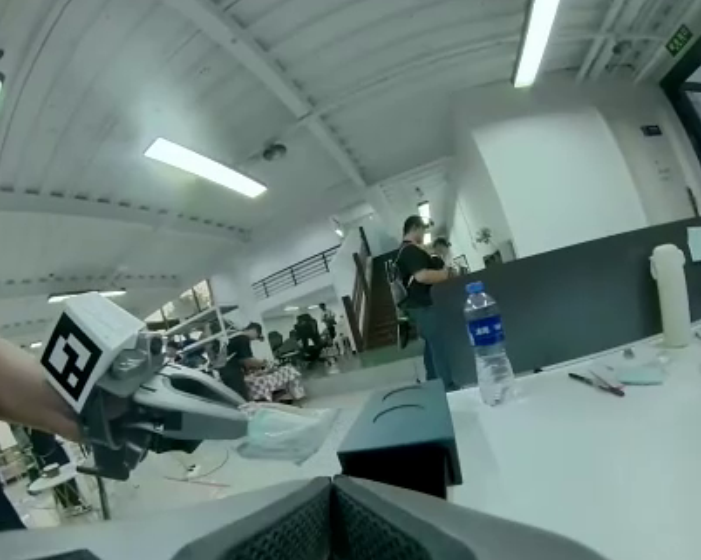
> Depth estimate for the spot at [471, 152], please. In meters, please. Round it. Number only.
2.59
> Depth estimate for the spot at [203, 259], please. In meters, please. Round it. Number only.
4.11
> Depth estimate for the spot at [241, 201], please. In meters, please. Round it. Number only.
3.19
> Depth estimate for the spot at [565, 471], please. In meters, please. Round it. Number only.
0.20
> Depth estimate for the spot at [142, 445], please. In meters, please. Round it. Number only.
0.16
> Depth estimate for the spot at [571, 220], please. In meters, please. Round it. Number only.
2.06
